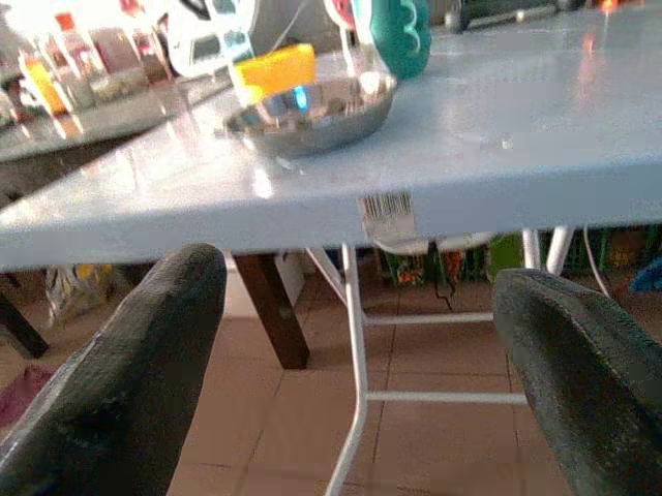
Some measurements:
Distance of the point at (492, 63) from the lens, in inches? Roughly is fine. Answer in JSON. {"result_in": 18}
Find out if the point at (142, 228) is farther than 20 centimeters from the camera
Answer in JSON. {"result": true}
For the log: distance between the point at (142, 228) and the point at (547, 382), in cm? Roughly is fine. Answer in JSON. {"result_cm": 31}
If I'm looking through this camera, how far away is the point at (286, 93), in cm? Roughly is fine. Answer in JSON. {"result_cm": 43}
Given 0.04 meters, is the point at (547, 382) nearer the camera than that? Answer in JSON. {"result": false}
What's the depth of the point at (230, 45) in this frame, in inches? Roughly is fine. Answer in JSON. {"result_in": 39}
